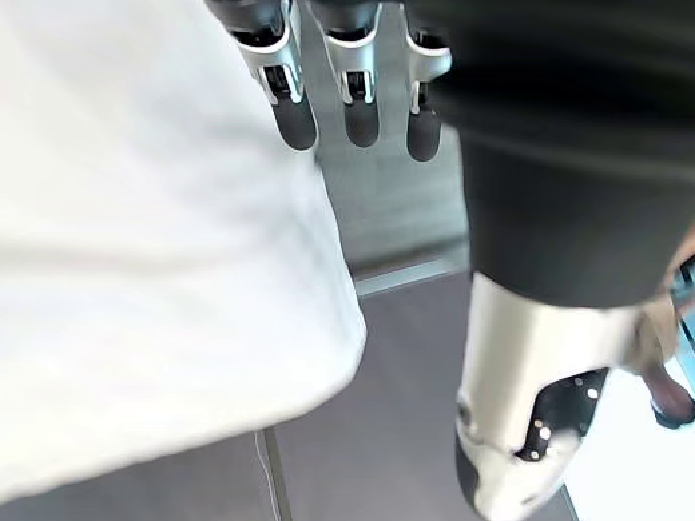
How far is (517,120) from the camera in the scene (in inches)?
2.20

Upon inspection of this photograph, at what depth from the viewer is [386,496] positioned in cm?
109.8

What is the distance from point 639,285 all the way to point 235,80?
20.6 centimetres

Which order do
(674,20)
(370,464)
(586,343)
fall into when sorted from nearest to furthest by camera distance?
1. (674,20)
2. (586,343)
3. (370,464)

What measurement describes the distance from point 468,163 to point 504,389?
2.05 inches

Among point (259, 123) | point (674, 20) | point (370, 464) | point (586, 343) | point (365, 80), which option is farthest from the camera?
point (370, 464)

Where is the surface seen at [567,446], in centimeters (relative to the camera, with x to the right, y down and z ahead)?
(5.5, 4.6, 9.4)

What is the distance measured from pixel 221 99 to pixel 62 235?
101 millimetres

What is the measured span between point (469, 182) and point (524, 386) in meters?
0.048

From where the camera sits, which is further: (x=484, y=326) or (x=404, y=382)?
(x=404, y=382)

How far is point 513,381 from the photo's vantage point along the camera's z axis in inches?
3.40

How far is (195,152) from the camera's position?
0.709ft

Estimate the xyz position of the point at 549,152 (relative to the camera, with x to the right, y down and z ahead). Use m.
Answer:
(0.029, -0.015, 0.056)

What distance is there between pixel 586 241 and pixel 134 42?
21.2 centimetres

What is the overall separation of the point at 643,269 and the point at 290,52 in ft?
0.399

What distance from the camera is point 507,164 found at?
63mm

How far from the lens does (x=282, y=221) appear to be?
0.239 metres

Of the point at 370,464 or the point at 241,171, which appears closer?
the point at 241,171

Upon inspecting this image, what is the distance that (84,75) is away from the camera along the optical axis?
195 millimetres

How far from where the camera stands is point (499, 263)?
0.247 ft

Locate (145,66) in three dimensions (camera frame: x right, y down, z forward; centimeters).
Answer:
(-9.2, -8.9, 20.1)

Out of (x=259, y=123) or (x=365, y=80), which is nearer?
(x=365, y=80)

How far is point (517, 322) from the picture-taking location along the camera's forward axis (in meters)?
0.079
